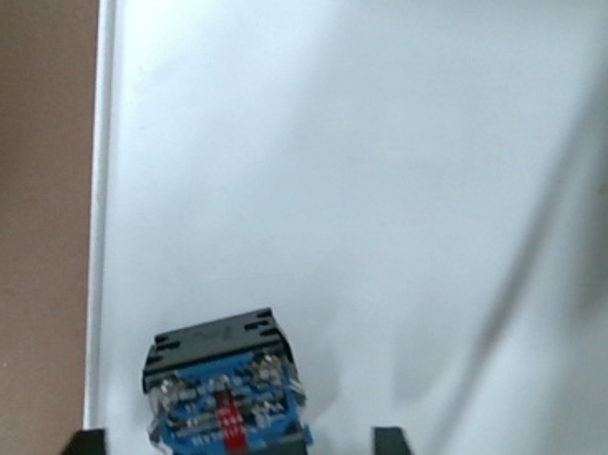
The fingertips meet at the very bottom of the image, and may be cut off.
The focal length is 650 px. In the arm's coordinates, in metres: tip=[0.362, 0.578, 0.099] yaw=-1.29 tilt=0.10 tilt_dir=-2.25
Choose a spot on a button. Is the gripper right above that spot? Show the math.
Button: pixel (233, 449)
Spot straight below the gripper: (239, 452)
Offset right in the image ≈ -0.001 m
Offset up in the image ≈ 0.008 m
Image right, in the arm's axes = (cos(yaw), sin(yaw)) = (cos(-1.29), sin(-1.29)) = (0.277, -0.961)
Image up, in the arm's axes = (-sin(yaw), cos(yaw)) = (0.961, 0.277)
Move = offset right · image right + offset up · image up = -0.001 · (0.277, -0.961) + 0.008 · (0.961, 0.277) = (0.007, 0.003) m
Target = tip + move = (0.362, 0.578) + (0.007, 0.003) = (0.369, 0.581) m
Length of the move = √(0.007² + 0.003²) = 0.008 m
Lined up (within 0.02 m)? 0.008 < 0.02, so yes
